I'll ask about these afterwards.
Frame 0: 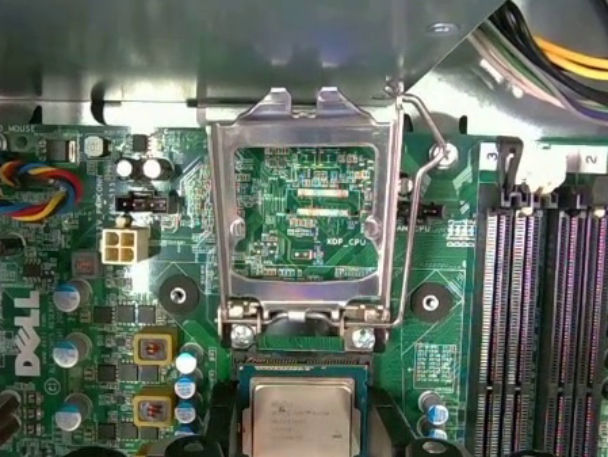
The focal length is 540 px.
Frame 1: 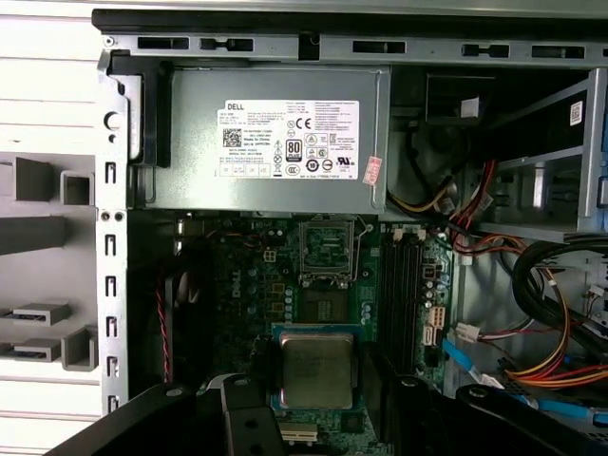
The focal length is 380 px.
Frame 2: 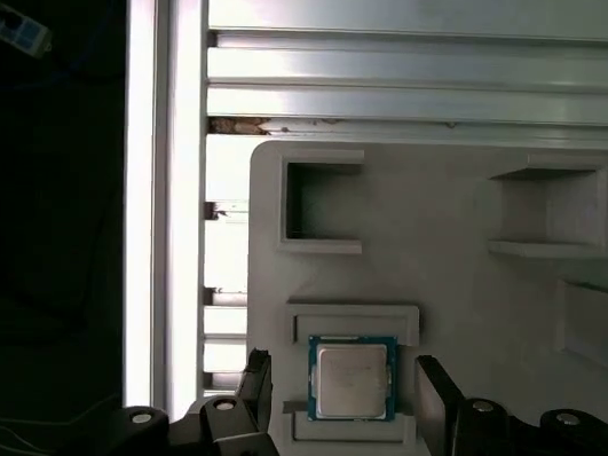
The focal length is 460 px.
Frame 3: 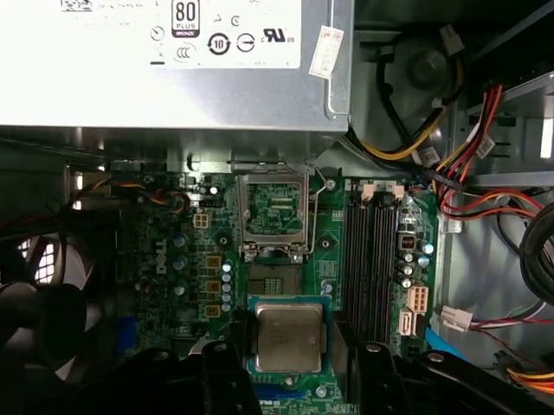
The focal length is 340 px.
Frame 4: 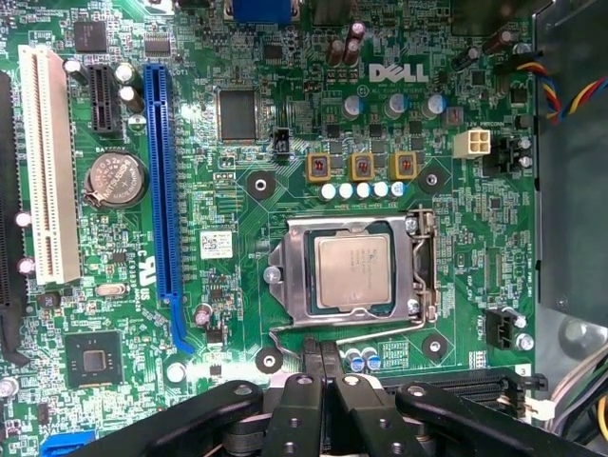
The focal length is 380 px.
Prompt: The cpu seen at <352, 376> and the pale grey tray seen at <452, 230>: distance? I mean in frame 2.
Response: 0.078 metres

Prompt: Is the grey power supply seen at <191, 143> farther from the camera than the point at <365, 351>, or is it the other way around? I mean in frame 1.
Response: The grey power supply seen at <191, 143>

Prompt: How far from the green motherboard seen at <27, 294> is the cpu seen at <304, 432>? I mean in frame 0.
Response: 0.092 metres

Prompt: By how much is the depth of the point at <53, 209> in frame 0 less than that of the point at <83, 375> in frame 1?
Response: 0.230 metres

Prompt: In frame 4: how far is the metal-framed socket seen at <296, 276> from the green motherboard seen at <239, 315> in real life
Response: 0.030 metres

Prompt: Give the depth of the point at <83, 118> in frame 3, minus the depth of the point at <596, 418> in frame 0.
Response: -0.050 metres

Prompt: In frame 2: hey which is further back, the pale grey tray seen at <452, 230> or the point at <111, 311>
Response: The point at <111, 311>

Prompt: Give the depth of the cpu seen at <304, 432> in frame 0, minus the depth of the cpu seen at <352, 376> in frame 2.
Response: -0.039 metres

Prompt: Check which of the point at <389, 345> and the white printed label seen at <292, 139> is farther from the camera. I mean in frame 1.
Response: The point at <389, 345>

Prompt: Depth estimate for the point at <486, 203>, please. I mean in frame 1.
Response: 0.321 metres

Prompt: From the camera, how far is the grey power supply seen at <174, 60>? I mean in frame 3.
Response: 0.106 metres

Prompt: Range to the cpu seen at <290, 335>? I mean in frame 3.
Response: 0.150 metres

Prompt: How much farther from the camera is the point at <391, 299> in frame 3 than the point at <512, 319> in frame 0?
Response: 0.093 metres

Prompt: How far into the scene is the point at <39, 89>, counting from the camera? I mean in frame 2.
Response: 1.066 metres

